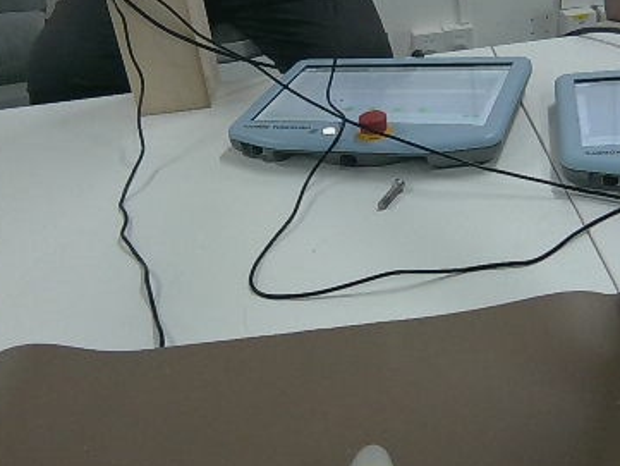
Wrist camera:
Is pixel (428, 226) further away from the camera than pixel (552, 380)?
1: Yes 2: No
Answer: 1
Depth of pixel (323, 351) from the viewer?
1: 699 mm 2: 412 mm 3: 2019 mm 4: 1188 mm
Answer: 2
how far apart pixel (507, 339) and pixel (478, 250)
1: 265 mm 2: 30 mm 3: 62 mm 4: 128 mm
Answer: 1
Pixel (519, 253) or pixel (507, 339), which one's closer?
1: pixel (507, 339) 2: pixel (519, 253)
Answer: 1
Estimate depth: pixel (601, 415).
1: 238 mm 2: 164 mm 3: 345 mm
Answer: 3
